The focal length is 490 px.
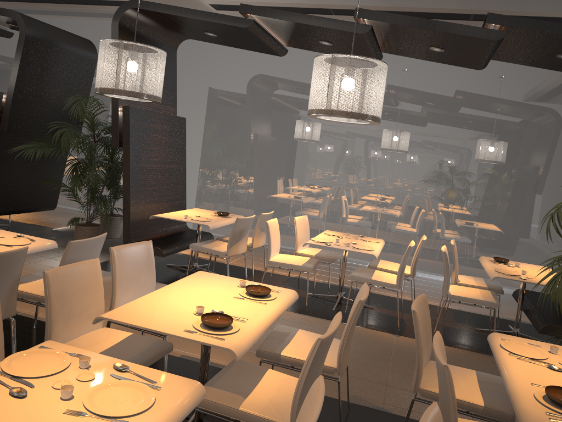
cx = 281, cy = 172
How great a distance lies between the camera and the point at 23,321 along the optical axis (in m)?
4.02

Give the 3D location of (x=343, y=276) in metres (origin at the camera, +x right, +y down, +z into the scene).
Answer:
(0.73, 1.20, 5.66)

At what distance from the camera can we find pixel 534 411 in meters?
2.00

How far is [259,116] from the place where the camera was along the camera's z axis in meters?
8.35

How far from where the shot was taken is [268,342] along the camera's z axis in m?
3.02

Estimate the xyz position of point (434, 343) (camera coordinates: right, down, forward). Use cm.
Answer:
(71, 79, 225)

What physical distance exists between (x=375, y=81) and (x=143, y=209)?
3.39m

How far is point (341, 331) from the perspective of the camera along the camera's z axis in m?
4.72

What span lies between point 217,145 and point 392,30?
431cm

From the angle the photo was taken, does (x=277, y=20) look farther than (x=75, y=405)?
Yes

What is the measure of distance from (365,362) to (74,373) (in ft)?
9.14

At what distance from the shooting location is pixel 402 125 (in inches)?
302

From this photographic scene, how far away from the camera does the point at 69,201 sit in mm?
9461

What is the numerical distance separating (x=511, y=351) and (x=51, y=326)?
2.47 meters

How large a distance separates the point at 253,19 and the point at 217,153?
141 inches

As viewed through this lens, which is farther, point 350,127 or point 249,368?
point 350,127

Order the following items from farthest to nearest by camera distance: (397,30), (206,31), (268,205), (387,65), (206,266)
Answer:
(268,205) > (206,266) > (206,31) > (397,30) > (387,65)

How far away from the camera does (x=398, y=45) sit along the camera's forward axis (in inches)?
221

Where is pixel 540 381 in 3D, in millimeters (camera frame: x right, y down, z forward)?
(1241, 993, 2316)

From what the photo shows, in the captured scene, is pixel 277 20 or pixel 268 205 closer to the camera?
pixel 277 20

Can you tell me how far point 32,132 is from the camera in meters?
6.59

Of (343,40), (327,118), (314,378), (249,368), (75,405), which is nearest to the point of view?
(75,405)

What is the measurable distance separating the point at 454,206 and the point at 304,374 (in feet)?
19.5
